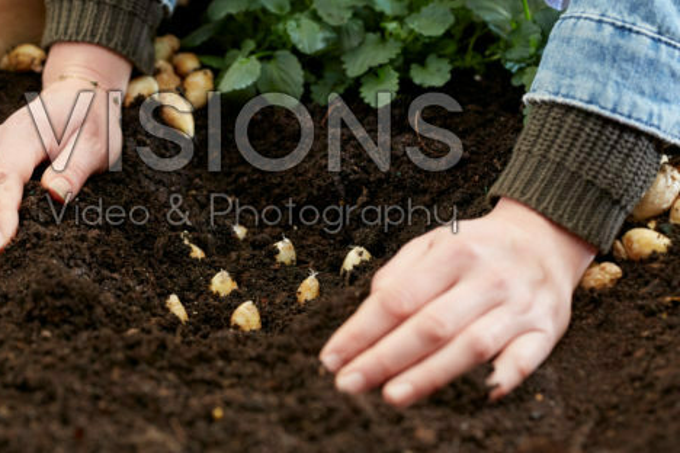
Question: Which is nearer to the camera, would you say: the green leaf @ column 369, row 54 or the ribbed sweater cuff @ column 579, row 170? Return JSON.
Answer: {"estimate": "ribbed sweater cuff"}

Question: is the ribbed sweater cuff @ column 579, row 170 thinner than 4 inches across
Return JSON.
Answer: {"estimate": true}

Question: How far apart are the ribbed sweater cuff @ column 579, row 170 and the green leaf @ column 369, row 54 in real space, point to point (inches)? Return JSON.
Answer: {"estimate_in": 9.8}

